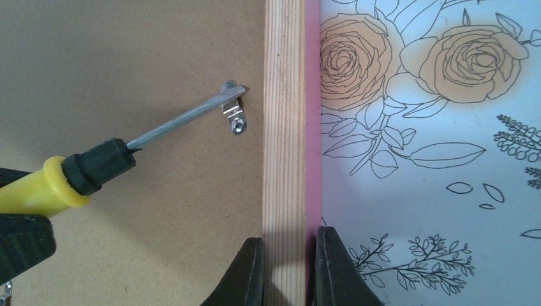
What distance is the metal clip located at (231, 109) from the robot's fingertips? In millimeters, please.
Answer:
57 mm
The screwdriver located at (57, 188) — left of the gripper or not? (Y/N)
Answer:
Y
